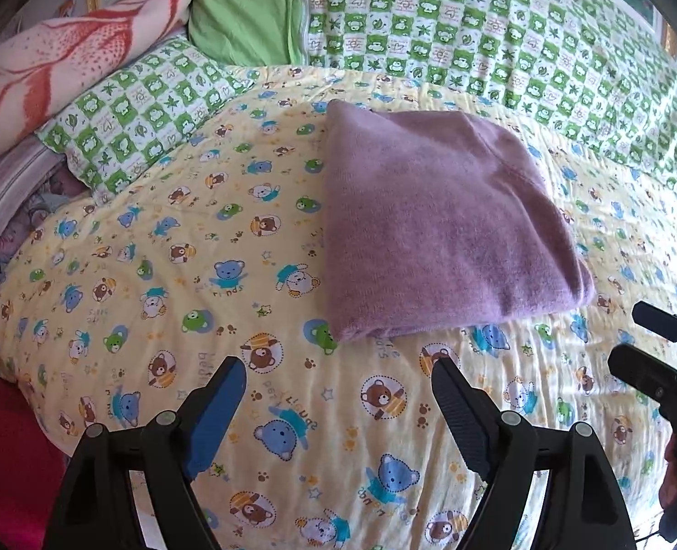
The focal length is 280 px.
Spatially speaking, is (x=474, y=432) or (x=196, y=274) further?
(x=196, y=274)

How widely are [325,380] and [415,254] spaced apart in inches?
4.46

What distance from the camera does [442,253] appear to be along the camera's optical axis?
0.672ft

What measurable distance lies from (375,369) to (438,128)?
0.294 m

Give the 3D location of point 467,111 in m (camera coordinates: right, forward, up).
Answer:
(0.238, 0.417, 0.306)

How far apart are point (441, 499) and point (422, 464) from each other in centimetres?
3.4

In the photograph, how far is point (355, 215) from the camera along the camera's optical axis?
0.708 ft

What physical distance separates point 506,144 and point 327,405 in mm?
355

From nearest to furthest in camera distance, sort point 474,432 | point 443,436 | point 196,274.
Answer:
point 474,432 < point 443,436 < point 196,274

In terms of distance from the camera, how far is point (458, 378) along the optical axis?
3.63 inches

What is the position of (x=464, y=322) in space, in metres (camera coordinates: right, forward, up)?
(0.097, 0.198, -0.035)

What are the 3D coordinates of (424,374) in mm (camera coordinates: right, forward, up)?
(66, 198, -76)

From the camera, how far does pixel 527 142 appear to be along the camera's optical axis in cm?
38.9

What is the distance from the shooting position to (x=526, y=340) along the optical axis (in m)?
0.215

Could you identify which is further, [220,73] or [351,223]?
[220,73]

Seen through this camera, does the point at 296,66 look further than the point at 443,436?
Yes

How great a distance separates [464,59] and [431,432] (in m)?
0.610

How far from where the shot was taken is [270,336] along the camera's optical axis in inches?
8.40

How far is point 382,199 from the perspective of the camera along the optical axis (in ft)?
0.719

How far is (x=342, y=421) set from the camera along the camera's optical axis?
176 mm

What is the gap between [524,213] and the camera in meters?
0.213

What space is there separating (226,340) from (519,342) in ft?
0.843

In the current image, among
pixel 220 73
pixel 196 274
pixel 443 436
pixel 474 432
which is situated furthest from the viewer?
pixel 220 73
